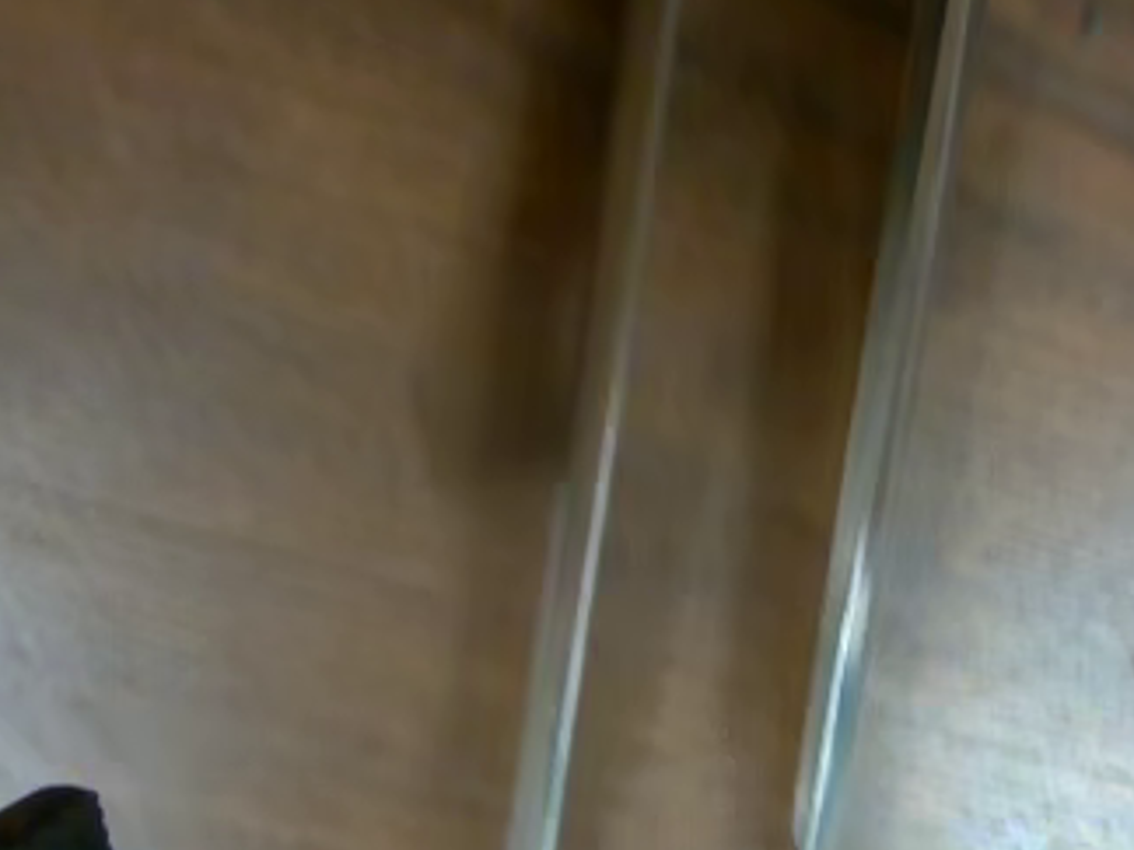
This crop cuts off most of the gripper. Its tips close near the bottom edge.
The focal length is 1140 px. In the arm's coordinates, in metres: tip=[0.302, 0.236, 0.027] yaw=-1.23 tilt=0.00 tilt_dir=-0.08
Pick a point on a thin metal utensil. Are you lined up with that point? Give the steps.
Thin metal utensil: pixel (596, 376)
Going straight down, the gripper lands at: (650, 593)
Gap right in the image ≈ -0.005 m
Gap up in the image ≈ 0.027 m
Image right, in the arm's axes = (cos(yaw), sin(yaw)) = (cos(-1.23), sin(-1.23)) = (0.334, -0.942)
Image up, in the arm's axes = (-sin(yaw), cos(yaw)) = (0.942, 0.334)
Move = gap right × image right + gap up × image up = -0.005 × (0.334, -0.942) + 0.027 × (0.942, 0.334) = (0.024, 0.014) m
Target = tip + move = (0.302, 0.236) + (0.024, 0.014) = (0.326, 0.250) m
Distance to move = √(0.024² + 0.014²) = 0.028 m
Lined up (within 0.02 m)? 0.028 ≥ 0.02, so no
